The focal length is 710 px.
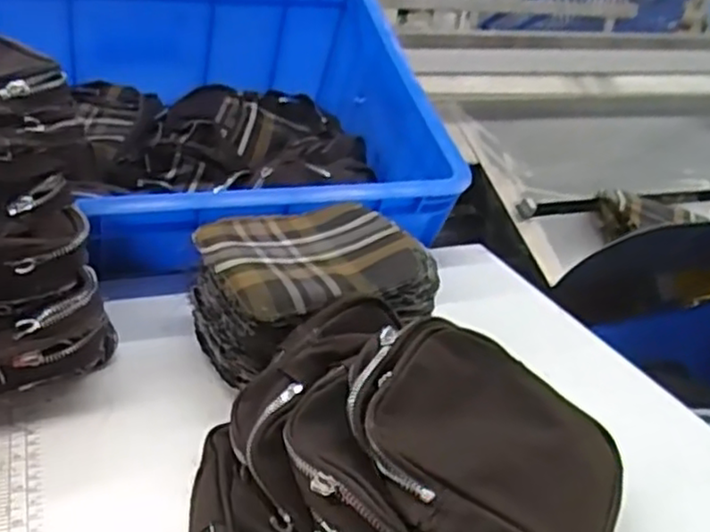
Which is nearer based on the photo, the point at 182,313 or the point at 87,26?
the point at 182,313

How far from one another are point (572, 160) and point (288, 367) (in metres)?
0.76

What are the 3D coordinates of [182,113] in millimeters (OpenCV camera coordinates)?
(-202, -179, 824)

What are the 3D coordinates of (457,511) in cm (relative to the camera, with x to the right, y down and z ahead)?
(4.8, 11.6, 33.7)

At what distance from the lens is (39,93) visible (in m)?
0.46

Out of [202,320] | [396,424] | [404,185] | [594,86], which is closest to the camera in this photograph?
[396,424]

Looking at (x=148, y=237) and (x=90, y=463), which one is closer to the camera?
(x=90, y=463)

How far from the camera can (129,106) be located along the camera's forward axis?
797mm

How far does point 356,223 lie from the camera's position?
21.42 inches

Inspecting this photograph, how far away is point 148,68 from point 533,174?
0.54m

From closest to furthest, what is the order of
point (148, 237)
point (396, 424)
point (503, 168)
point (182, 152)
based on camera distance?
point (396, 424), point (148, 237), point (182, 152), point (503, 168)

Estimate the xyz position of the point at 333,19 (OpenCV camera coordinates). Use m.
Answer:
(-0.027, -0.308, 0.882)

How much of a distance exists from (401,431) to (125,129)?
1.785ft

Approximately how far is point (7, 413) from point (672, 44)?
1.30 metres

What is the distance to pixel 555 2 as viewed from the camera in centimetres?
178.8

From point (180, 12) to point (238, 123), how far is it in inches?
6.22

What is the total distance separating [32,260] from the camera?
0.42 metres

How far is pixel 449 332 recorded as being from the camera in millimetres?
415

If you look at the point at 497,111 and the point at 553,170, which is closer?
the point at 553,170

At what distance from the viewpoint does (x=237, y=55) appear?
0.90 metres

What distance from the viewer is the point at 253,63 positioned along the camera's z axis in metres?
0.91

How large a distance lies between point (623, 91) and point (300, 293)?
3.499 ft

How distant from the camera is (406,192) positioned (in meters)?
0.65
